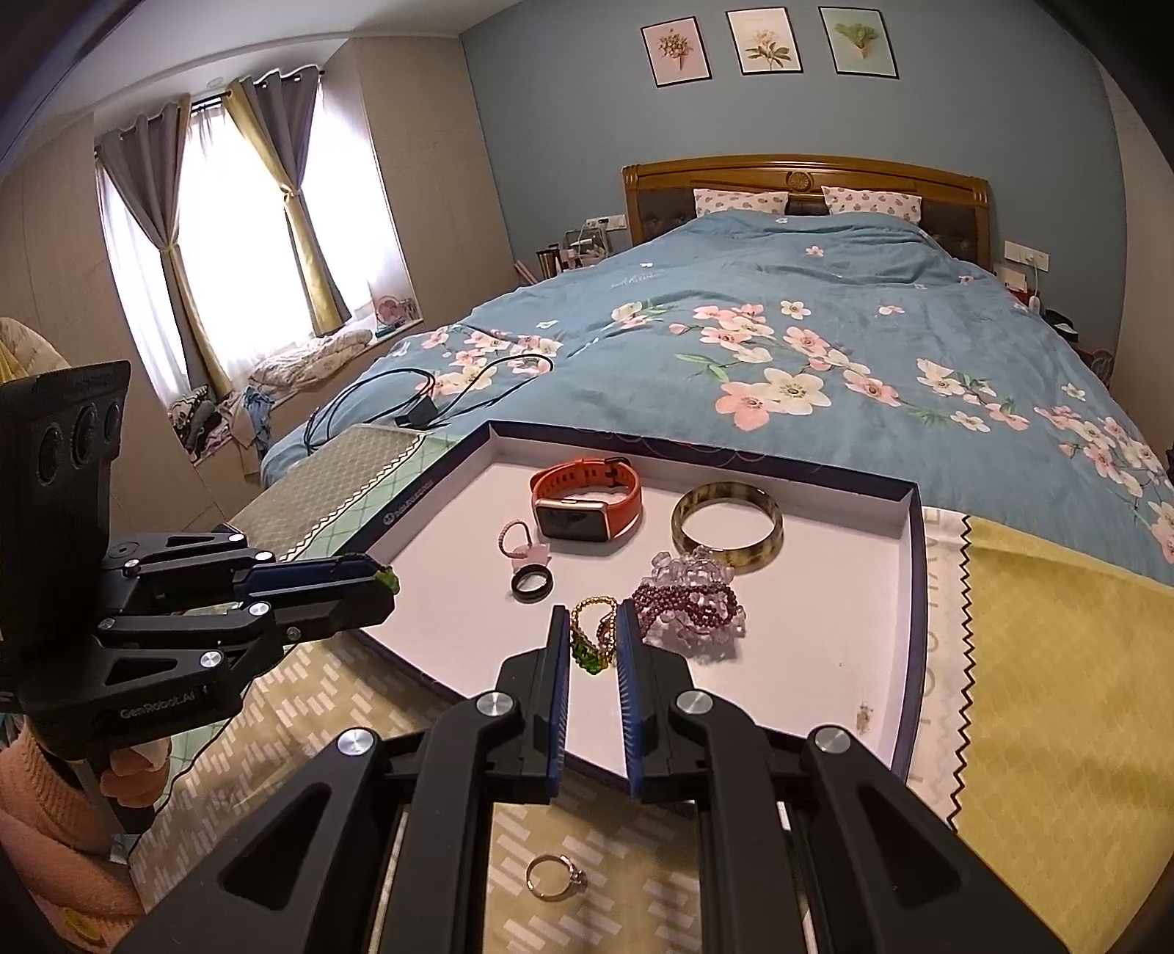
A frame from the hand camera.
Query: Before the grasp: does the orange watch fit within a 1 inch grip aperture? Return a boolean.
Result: False
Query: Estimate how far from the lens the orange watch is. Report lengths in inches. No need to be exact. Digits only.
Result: 10
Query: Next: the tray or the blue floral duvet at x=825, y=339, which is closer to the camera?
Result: tray
